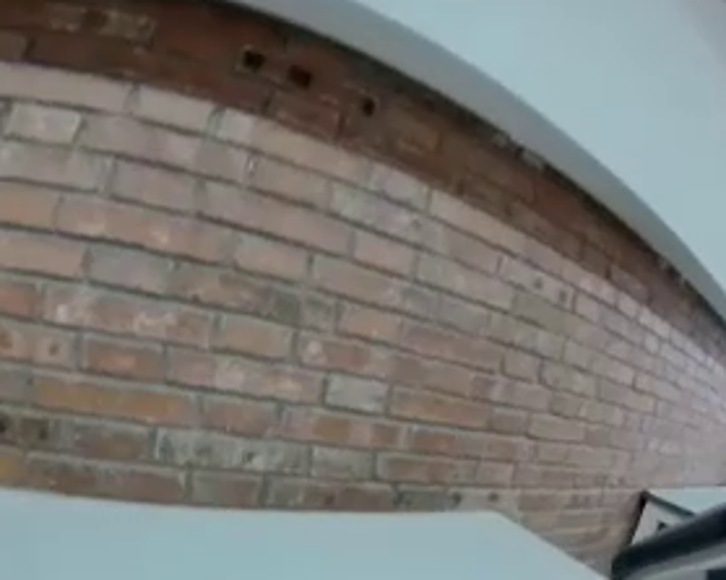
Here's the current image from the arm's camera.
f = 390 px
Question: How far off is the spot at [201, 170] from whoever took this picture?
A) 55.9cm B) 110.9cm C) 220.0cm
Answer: A)

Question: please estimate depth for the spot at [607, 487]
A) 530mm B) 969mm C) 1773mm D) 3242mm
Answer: B)

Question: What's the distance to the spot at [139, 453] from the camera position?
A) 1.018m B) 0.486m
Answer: B)

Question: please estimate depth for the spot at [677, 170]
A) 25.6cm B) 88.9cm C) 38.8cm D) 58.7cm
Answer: B)

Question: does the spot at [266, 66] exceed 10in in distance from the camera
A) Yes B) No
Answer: A)

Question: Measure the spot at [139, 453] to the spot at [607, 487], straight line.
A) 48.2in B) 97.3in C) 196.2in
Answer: A)

